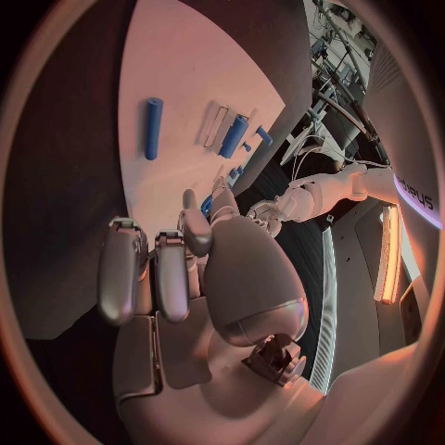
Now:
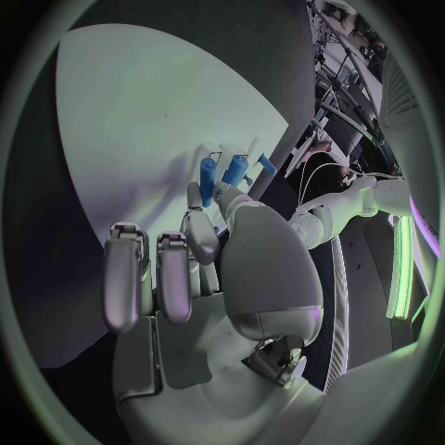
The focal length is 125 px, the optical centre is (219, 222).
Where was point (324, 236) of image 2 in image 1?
[315, 210]
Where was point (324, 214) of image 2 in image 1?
[315, 190]
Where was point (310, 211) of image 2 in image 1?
[302, 186]
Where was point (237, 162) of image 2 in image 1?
[240, 120]
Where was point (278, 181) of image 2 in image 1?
[273, 167]
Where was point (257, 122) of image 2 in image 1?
[257, 95]
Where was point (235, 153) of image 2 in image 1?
[238, 112]
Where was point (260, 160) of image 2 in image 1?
[258, 132]
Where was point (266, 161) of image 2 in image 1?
[264, 134]
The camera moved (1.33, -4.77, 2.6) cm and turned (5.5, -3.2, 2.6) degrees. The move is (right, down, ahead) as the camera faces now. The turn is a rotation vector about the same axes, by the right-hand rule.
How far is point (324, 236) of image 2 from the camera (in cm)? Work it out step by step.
In image 1: (315, 210)
Lens distortion: too large to triangulate
Estimated depth ≈ 28.7 cm
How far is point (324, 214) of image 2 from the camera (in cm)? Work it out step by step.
In image 1: (315, 190)
Lens distortion: too large to triangulate
Estimated depth ≈ 27.8 cm
